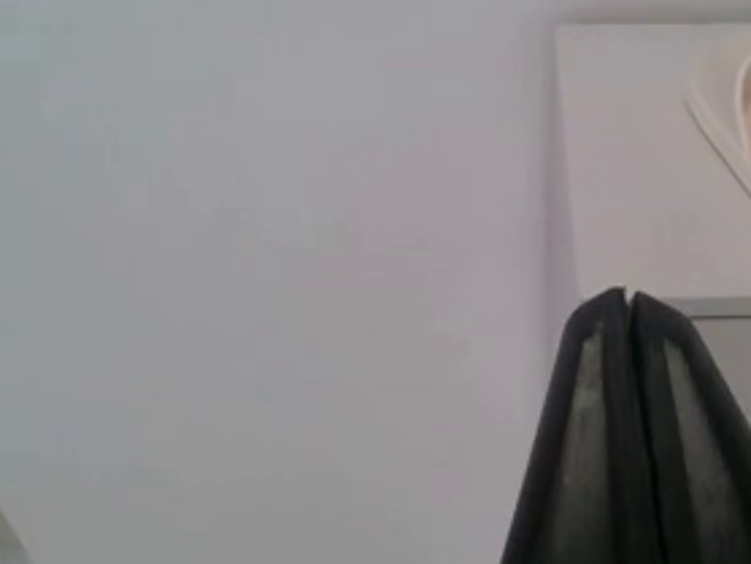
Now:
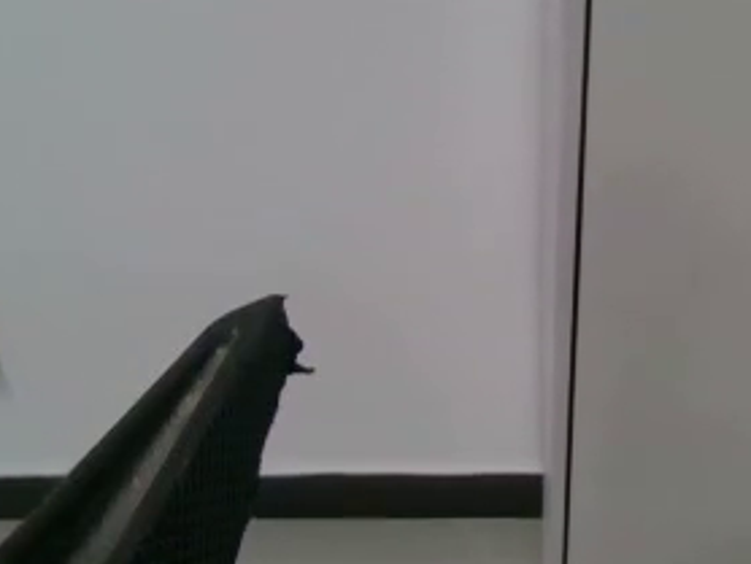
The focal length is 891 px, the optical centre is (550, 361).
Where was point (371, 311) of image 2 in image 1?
[381, 501]
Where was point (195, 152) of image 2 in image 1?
[210, 376]
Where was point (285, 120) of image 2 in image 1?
[297, 349]
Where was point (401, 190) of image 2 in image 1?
[410, 404]
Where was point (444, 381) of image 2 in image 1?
[451, 555]
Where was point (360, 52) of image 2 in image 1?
[370, 294]
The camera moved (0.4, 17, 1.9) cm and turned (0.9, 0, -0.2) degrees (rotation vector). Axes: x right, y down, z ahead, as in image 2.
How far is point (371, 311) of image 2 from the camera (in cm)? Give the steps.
Match in image 1: (381, 501)
Lens distortion: small
Corrected for the turn = (381, 501) rotated by (-0.9, 0, 0.2) degrees = (380, 515)
Shift in y = 515 - 311 = 204 px
Pixels from centre = 515 - 361 = 154 px
Depth = (focal length * move down - pixels from centre * move ahead) / shift = (891 * 17 - 154 * 1.9) / 204 = (15147 - 292.6) / 204 = 14854.4 / 204 = 72.8 cm
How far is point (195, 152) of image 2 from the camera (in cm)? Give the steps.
Match in image 1: (210, 376)
Lens distortion: small
Corrected for the turn = (210, 376) rotated by (-0.9, 0, 0.2) degrees = (210, 389)
Shift in y = 389 - 152 = 237 px
Pixels from centre = 389 - 361 = 28 px
Depth = (focal length * move down - pixels from centre * move ahead) / shift = (891 * 17 - 28 * 1.9) / 237 = (15147 - 53.2) / 237 = 15093.8 / 237 = 63.7 cm
